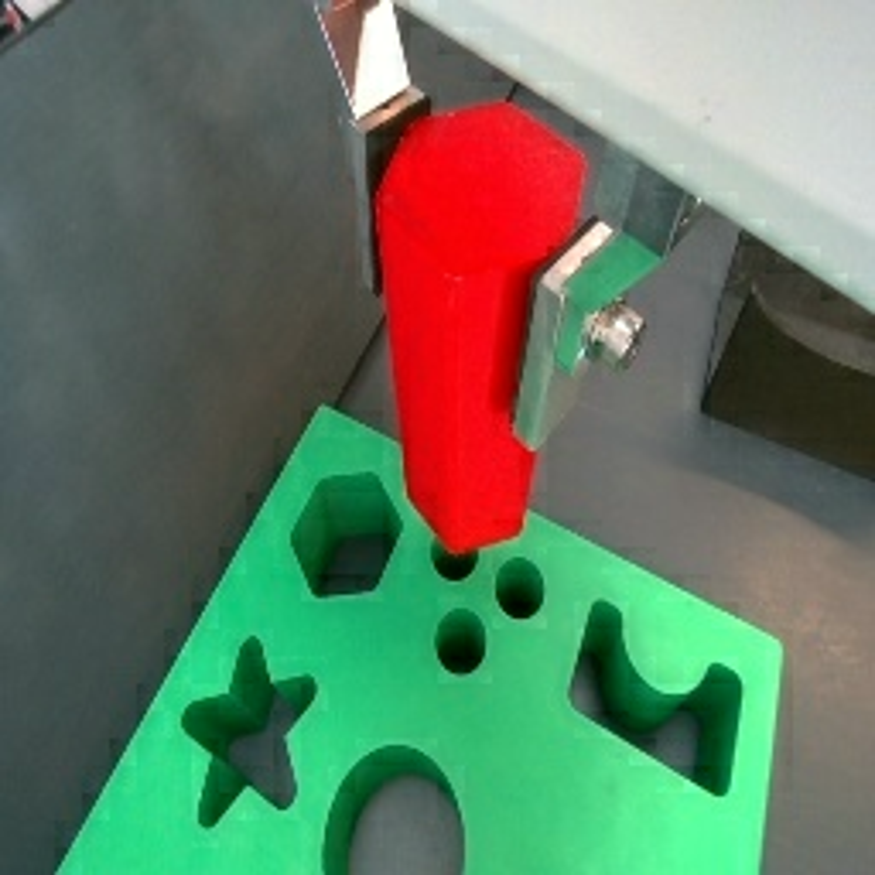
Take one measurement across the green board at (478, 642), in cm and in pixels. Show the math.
Actual size ≈ 25.2 cm
Endpoints: (186, 642), (777, 642)
Apparent size = 777 − 186 = 591 px
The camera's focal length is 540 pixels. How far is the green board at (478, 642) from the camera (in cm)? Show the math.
Distance = focal length × actual size ÷ apparent size = 540 × 25.2 ÷ 591 = 23.0 cm
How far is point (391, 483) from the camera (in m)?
0.265
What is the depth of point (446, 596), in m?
0.237
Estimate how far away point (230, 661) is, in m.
0.232
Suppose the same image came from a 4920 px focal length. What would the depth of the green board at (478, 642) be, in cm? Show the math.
Distance = focal length × actual size ÷ apparent size = 4920 × 25.2 ÷ 591 = 209.8 cm
